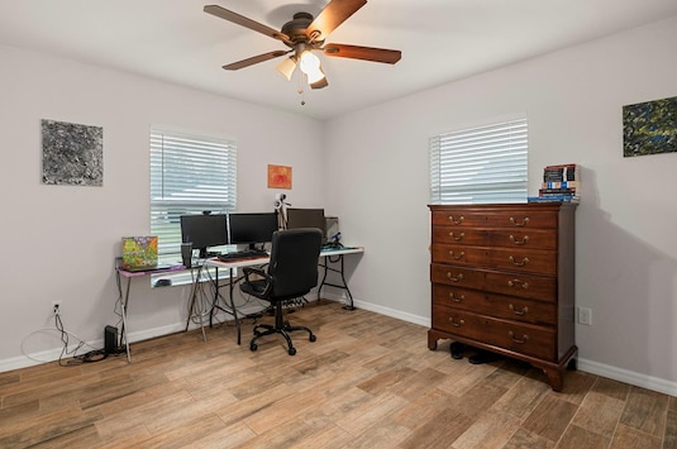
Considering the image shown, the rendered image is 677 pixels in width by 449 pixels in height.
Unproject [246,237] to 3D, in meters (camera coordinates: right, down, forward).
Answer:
(-1.02, 0.13, 3.81)

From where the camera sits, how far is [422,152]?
3.82 m

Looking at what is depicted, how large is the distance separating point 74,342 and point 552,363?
3.76 meters

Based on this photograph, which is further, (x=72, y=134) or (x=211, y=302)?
(x=211, y=302)

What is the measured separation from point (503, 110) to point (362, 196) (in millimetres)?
1863

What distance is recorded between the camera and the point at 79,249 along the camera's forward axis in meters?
2.95

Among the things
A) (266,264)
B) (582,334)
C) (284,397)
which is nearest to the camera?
(284,397)

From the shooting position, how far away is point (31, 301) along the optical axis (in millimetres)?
2746

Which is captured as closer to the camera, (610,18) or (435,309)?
(610,18)

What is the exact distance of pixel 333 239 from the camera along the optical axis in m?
4.73

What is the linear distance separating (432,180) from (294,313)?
2253 millimetres

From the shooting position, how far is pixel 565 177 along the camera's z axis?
275 centimetres

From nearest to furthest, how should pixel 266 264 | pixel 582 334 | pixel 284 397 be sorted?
1. pixel 284 397
2. pixel 582 334
3. pixel 266 264

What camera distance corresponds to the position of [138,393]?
239 cm

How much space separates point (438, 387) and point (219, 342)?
2.00m

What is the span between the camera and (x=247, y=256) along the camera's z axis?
3.58 metres

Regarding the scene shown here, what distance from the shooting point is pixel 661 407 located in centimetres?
235

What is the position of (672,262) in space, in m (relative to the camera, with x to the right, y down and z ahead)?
(2.25, 0.25, 2.48)

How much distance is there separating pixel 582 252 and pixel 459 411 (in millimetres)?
1594

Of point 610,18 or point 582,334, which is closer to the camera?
point 610,18

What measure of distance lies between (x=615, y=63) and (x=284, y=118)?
131 inches

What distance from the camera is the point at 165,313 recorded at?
350 centimetres

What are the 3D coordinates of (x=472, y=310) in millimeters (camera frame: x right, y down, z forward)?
(1077, 689, 2916)
